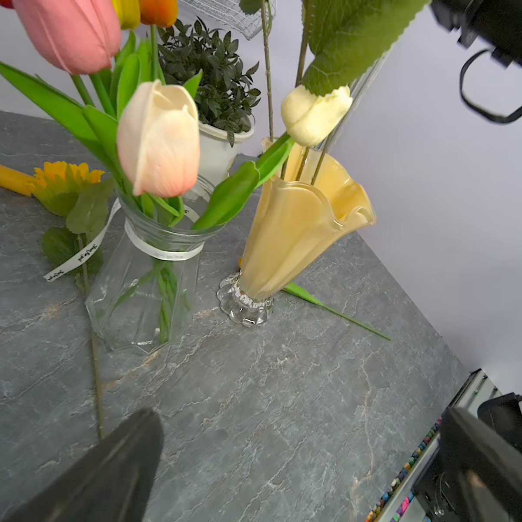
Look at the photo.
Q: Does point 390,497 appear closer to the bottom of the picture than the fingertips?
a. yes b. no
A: a
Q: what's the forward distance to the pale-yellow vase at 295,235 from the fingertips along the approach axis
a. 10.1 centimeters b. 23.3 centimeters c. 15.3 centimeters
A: b
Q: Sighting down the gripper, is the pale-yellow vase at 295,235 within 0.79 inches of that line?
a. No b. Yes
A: a
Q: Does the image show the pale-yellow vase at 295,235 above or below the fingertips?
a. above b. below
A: a
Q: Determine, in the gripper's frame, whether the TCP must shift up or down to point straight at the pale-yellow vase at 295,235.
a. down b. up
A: a
